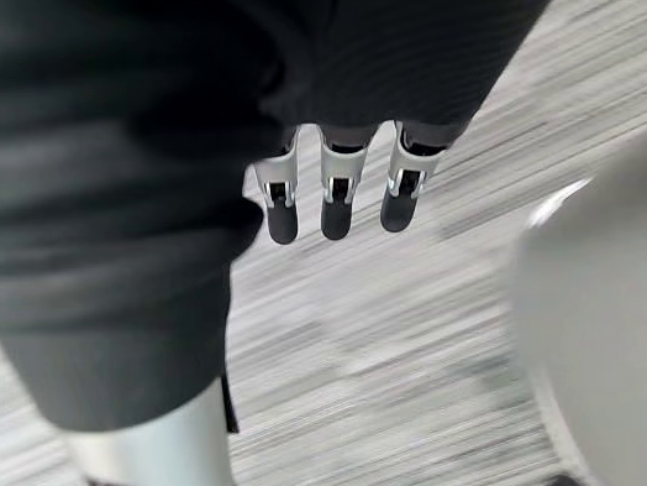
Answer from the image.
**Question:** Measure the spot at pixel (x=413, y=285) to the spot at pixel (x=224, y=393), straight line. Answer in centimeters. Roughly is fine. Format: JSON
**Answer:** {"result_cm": 52}

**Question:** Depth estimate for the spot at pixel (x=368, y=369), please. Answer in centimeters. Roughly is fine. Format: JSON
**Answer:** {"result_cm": 55}

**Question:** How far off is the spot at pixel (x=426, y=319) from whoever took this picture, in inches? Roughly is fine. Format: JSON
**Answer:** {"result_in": 22}

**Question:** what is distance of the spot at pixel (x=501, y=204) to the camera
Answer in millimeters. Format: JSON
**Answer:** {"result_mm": 612}

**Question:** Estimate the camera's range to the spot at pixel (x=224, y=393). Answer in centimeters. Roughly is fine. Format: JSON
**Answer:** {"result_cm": 7}

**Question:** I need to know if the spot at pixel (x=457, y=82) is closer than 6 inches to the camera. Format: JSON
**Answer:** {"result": true}

